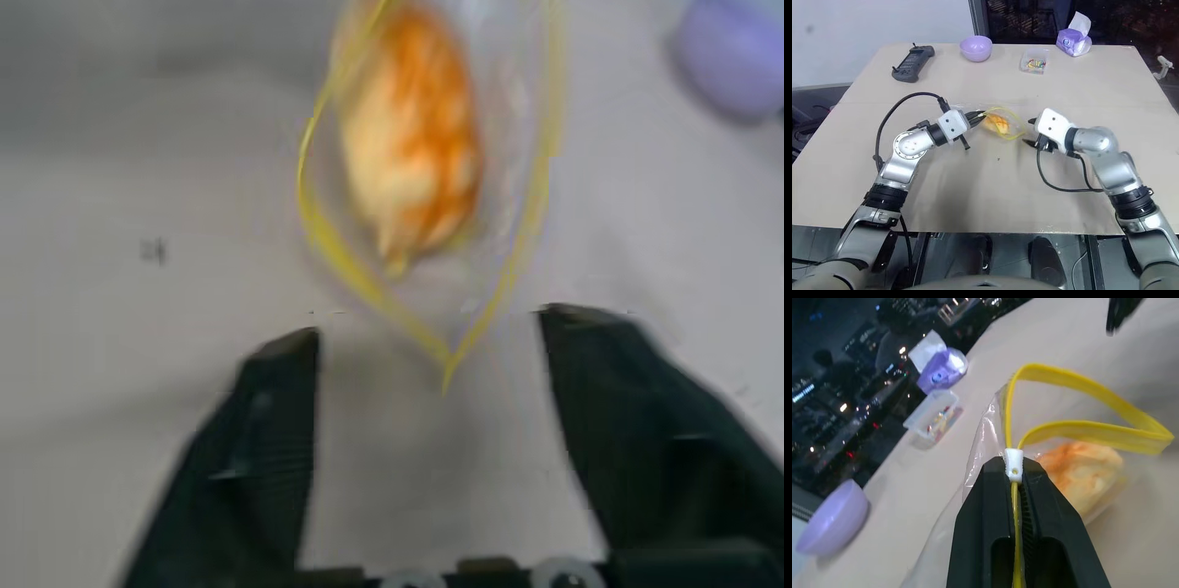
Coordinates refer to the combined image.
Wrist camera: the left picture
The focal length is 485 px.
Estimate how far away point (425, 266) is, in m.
0.211
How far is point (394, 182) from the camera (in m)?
0.183
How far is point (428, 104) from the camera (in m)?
0.182
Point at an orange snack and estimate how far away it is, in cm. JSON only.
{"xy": [410, 134], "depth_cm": 18.2}
